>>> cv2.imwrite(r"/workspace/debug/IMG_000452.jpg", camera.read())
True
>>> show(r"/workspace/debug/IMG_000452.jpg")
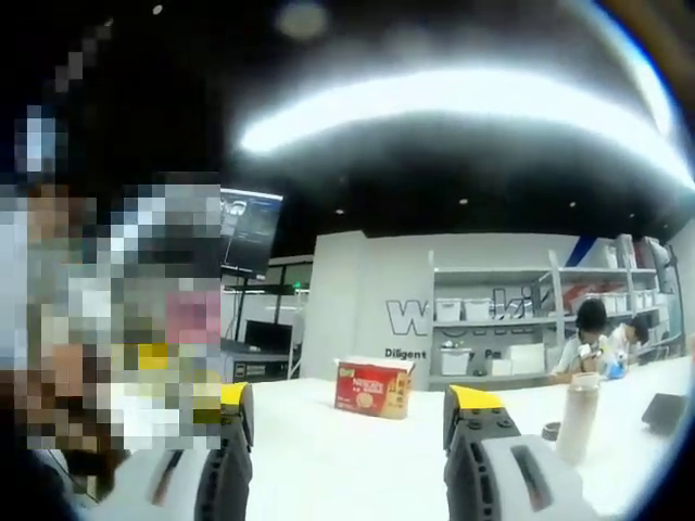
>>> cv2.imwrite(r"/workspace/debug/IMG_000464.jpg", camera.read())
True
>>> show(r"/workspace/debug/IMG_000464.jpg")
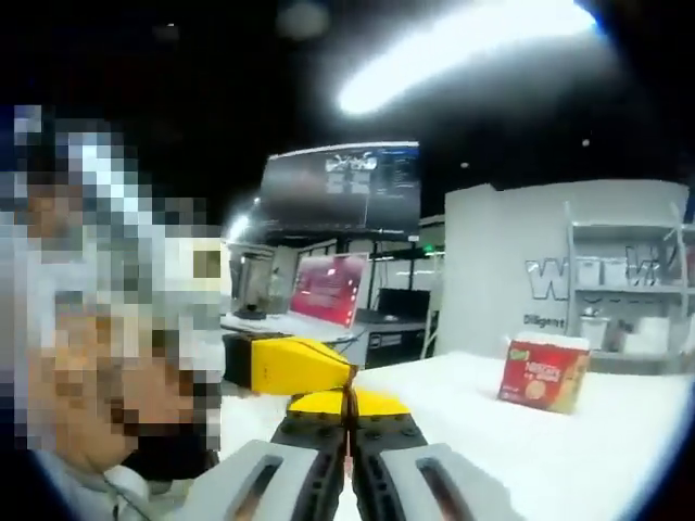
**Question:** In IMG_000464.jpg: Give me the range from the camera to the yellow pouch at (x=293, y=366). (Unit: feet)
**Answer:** The yellow pouch at (x=293, y=366) sits about 0.3 feet away.

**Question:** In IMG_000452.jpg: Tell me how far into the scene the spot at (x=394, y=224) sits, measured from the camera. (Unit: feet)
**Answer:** The depth is 9.7 feet.

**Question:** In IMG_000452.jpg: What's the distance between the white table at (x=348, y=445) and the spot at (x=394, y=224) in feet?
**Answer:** Best guess: 9.4 feet.

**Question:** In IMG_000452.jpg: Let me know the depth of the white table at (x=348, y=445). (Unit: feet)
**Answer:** About 1.3 feet from the camera.

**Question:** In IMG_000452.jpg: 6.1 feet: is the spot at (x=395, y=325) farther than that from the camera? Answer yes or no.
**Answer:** Yes.

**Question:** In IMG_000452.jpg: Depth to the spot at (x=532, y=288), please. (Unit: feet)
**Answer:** It's 7.4 feet away.

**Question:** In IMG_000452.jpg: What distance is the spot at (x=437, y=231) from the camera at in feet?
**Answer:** 9.8 feet from the camera.

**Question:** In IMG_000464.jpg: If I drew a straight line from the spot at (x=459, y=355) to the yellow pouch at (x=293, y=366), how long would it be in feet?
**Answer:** About 3.8 feet, straight-line.

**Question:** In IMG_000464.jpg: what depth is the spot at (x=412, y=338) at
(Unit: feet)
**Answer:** I'd say 8.4 feet.

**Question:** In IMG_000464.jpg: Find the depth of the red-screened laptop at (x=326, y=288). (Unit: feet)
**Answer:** That's 2.5 feet.

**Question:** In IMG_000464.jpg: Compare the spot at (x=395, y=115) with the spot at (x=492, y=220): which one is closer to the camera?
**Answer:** It looks like the spot at (x=395, y=115) is nearer.

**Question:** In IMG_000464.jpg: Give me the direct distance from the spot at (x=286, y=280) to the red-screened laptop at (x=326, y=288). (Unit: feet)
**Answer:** That's roughly 13.9 feet.

